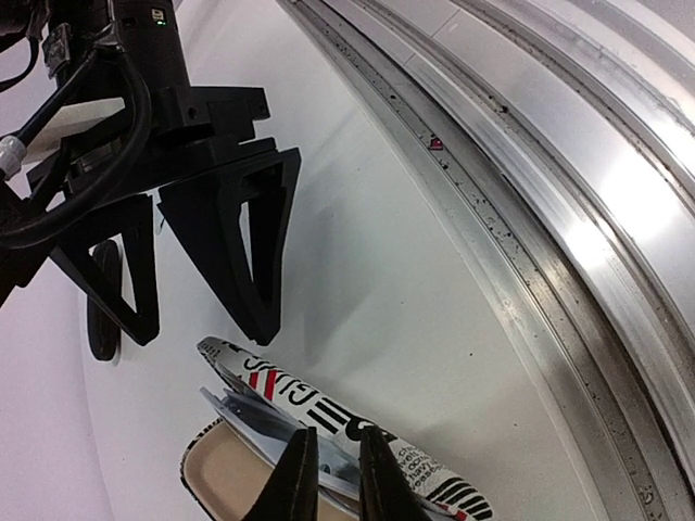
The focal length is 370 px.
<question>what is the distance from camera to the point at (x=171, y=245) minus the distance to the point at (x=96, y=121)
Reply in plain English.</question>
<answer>Roughly 226mm.</answer>
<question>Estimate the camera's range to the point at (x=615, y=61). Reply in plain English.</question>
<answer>About 91mm.</answer>
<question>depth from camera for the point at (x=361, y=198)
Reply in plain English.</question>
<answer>Looks like 177mm.</answer>
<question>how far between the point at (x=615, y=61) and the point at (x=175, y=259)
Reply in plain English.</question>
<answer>The distance is about 332mm.</answer>
